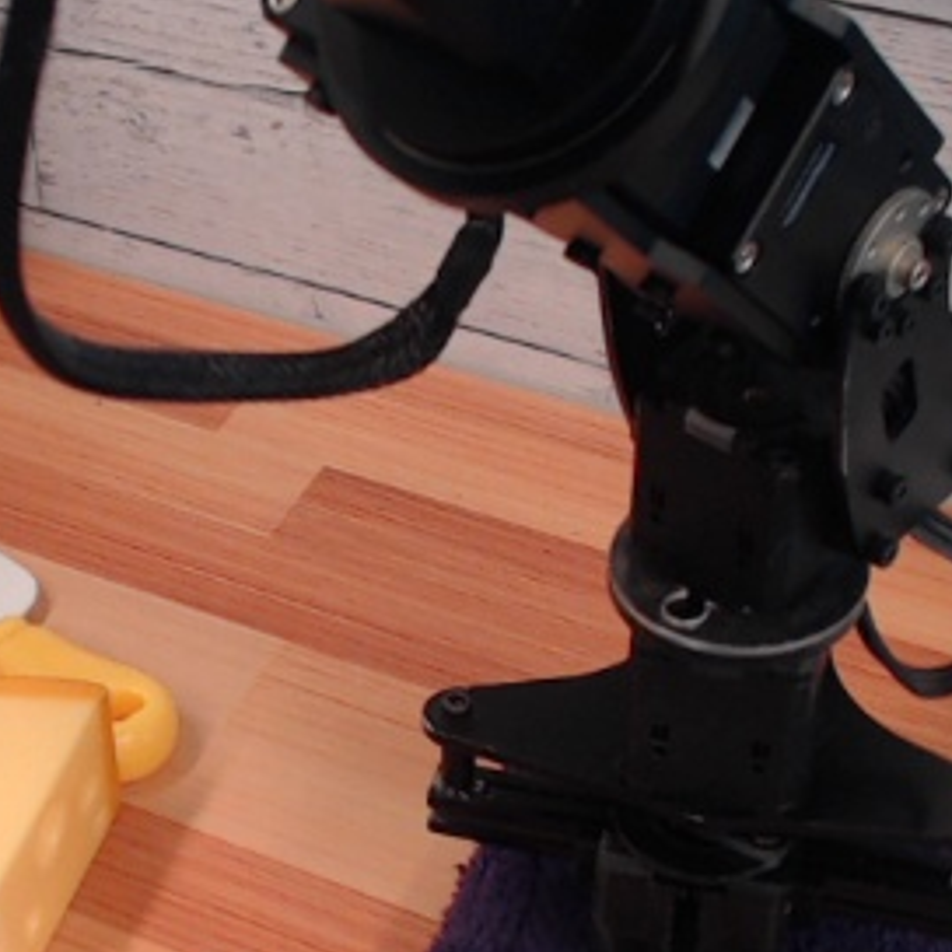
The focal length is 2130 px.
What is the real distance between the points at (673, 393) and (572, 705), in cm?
8.1
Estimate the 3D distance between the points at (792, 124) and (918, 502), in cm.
8.5
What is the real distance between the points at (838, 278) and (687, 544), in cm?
6.3
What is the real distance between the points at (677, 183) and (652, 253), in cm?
0.8
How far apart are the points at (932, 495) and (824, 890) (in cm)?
8.1
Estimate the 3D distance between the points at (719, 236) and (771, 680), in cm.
9.9
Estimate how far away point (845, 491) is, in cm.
30.1
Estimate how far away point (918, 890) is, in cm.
36.4
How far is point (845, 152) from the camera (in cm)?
25.5
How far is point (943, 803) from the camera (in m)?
0.354
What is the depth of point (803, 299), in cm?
26.4
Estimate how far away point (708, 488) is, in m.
0.313
